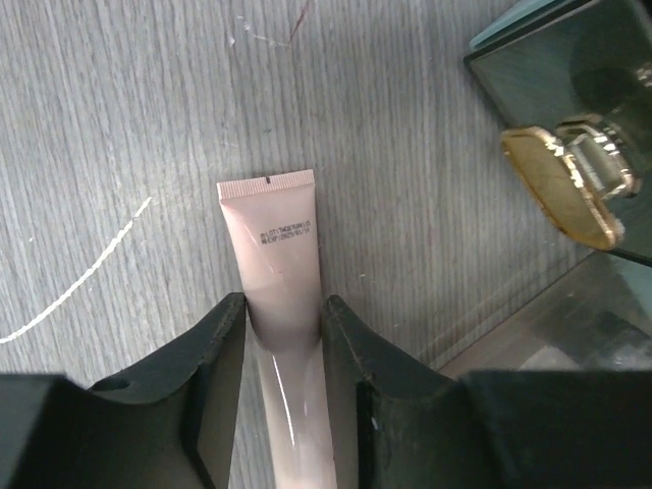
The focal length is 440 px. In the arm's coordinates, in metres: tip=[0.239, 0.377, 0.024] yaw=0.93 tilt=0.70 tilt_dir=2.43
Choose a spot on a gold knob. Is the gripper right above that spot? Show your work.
Gold knob: pixel (566, 183)
Where the gripper would land: (281, 303)
Error right in the image ~ 0.068 m
Error up in the image ~ 0.041 m
Image right, in the arm's axes = (cos(yaw), sin(yaw)) = (cos(0.93), sin(0.93)) = (0.598, 0.802)
Image up, in the arm's axes = (-sin(yaw), cos(yaw)) = (-0.802, 0.598)
Move = error right * image right + error up * image up = 0.068 * (0.598, 0.802) + 0.041 * (-0.802, 0.598) = (0.008, 0.079) m
New position = tip + move = (0.239, 0.377) + (0.008, 0.079) = (0.247, 0.456) m
Length of the move = sqrt(0.008**2 + 0.079**2) = 0.079 m
Lined up (within 0.02 m)? 0.079 >= 0.02, so no
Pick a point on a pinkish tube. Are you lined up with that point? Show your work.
Pinkish tube: pixel (274, 238)
Where the gripper would land: (281, 303)
Error right in the image ~ -0.002 m
Error up in the image ~ 0.022 m
Image right, in the arm's axes = (cos(yaw), sin(yaw)) = (cos(0.93), sin(0.93)) = (0.598, 0.802)
Image up, in the arm's axes = (-sin(yaw), cos(yaw)) = (-0.802, 0.598)
Move = error right * image right + error up * image up = -0.002 * (0.598, 0.802) + 0.022 * (-0.802, 0.598) = (-0.019, 0.012) m
New position = tip + move = (0.239, 0.377) + (-0.019, 0.012) = (0.220, 0.389) m
Length of the move = sqrt((-0.019)**2 + 0.012**2) = 0.022 m
Lined up (within 0.02 m)? 0.022 >= 0.02, so no
